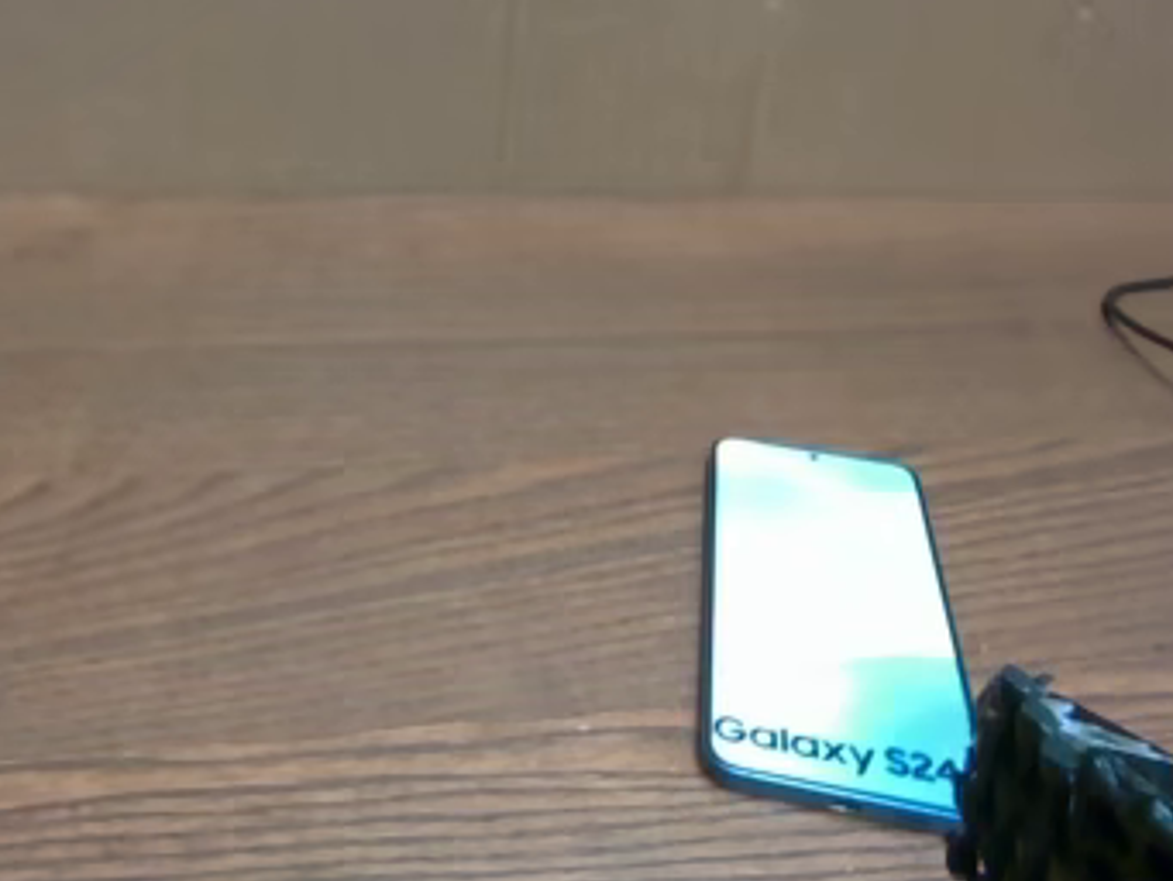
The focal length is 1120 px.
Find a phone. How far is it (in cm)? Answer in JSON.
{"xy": [834, 672], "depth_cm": 32.0}
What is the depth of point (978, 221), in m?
0.644
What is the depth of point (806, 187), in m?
0.666
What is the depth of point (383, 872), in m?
0.267
